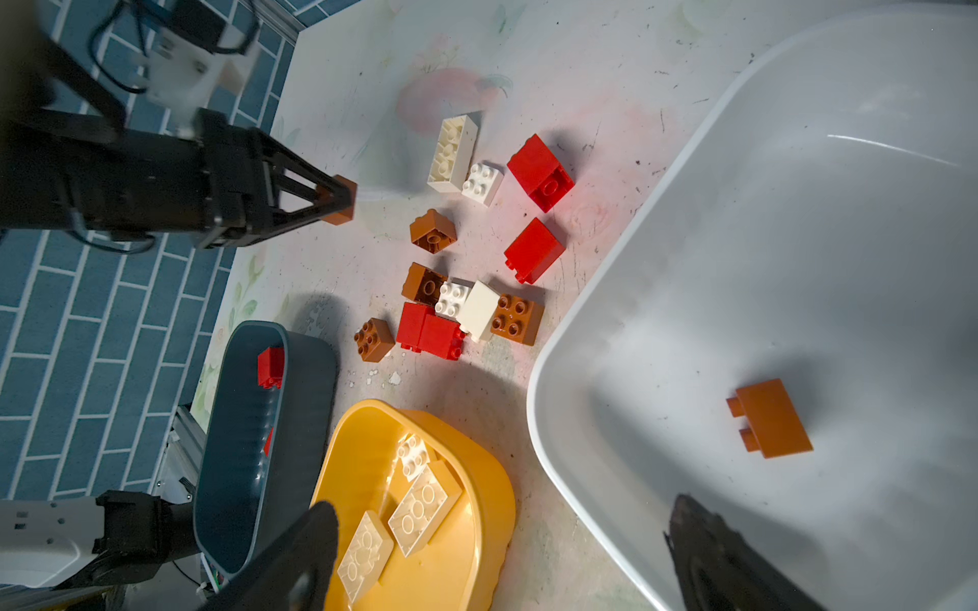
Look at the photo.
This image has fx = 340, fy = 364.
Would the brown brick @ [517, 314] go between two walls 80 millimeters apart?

yes

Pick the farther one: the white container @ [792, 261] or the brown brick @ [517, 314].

the brown brick

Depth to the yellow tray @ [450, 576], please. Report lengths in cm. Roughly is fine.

28 centimeters

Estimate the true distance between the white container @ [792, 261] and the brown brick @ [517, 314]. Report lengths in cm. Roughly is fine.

17 centimeters

